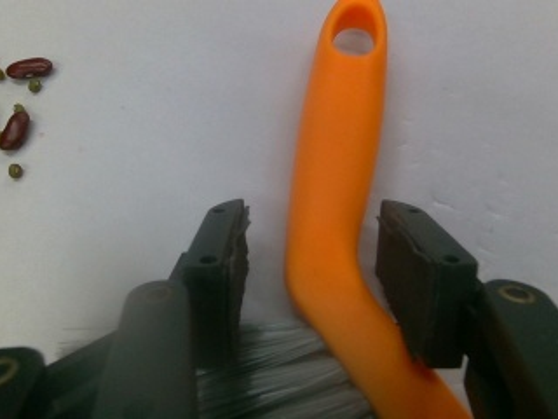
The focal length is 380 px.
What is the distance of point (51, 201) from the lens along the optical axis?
0.12m

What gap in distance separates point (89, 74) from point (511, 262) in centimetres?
15.4

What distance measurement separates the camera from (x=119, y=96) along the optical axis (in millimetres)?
134

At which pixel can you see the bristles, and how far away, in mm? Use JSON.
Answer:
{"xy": [293, 367], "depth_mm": 85}

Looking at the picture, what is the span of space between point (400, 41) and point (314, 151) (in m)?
0.07

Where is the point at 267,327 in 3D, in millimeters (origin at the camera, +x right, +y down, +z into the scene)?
(-3, 30, 96)

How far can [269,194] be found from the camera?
0.12m

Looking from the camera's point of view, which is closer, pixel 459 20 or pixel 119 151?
pixel 119 151

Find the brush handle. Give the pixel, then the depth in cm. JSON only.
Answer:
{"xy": [337, 175], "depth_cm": 10.7}

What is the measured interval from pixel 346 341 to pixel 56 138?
11.3 centimetres

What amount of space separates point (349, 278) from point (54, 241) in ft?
0.29

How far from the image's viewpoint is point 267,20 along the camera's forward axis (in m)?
0.15

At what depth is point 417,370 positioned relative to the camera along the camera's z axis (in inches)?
3.05

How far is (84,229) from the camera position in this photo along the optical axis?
0.11 meters

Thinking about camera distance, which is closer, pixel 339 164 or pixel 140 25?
pixel 339 164

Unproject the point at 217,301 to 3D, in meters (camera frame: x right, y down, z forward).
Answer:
(-0.012, 0.017, 0.070)

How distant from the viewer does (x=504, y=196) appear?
0.386ft

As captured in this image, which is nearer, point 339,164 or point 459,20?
point 339,164

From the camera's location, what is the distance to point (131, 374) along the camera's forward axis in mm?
50
